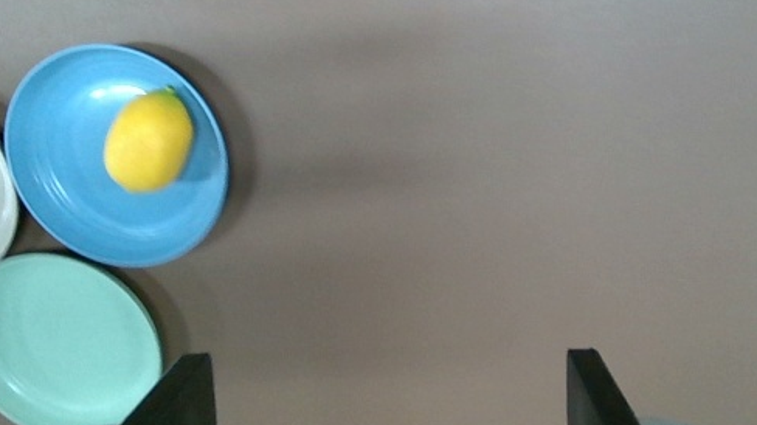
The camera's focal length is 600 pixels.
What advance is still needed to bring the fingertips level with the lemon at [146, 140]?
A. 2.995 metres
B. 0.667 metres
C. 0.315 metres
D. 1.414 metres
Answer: C.
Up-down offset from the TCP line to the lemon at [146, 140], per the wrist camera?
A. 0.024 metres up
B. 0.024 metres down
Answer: A.
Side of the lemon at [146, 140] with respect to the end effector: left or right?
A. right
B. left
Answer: B.
